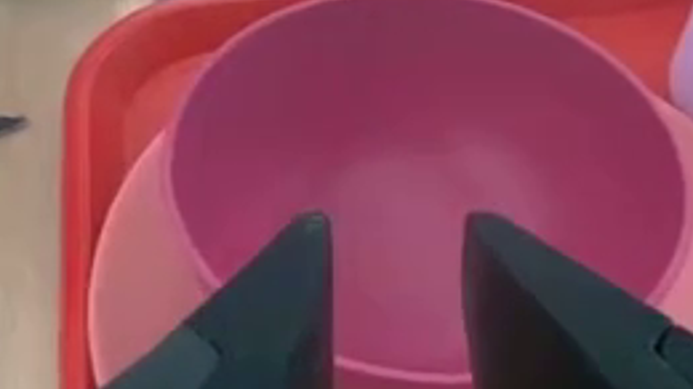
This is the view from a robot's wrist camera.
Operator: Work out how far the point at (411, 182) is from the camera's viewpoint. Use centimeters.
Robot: 29.7cm
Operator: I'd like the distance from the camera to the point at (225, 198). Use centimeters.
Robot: 26.5cm
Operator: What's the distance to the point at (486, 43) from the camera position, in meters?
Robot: 0.289m
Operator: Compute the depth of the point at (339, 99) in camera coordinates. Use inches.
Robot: 11.2in
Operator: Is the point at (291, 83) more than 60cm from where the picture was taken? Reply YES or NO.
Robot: NO
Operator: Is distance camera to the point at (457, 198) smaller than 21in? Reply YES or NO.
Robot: YES
